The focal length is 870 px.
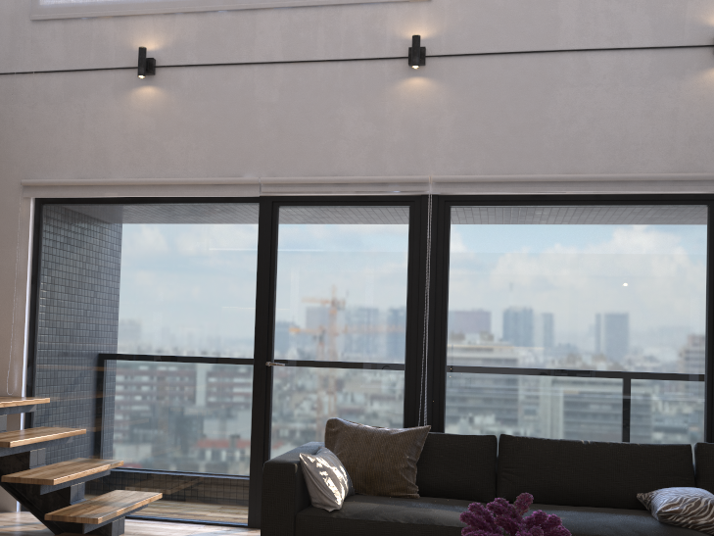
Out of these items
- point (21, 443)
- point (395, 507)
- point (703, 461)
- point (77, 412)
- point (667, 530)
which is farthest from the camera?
point (77, 412)

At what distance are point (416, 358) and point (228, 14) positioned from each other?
2.45 m

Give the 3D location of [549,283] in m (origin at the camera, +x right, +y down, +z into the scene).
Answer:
(1.12, 0.09, 5.12)

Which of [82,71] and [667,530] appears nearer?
[667,530]

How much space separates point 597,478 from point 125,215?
3271mm

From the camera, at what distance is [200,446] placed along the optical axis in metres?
5.34

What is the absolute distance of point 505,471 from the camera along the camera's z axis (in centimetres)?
447

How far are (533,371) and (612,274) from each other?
715 millimetres

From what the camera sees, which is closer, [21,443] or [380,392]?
[21,443]

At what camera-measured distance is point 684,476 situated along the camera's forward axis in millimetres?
4342

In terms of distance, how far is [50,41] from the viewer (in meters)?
5.71

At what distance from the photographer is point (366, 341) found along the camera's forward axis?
17.2 feet

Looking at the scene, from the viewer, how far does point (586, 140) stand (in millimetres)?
5090

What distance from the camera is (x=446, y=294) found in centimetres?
519

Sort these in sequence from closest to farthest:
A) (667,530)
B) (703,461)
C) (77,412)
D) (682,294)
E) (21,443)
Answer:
(667,530) → (703,461) → (21,443) → (682,294) → (77,412)

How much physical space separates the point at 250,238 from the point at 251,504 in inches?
64.6

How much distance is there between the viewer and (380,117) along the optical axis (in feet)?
17.4

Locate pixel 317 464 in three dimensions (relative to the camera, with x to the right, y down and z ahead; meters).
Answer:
(-0.18, 0.92, 4.02)

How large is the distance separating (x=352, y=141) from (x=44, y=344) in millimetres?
2388

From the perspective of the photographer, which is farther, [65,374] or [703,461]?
[65,374]

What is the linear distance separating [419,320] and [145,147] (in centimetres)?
206

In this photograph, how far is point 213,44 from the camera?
18.1ft

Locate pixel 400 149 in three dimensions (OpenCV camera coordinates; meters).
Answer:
(0.25, -0.71, 5.26)
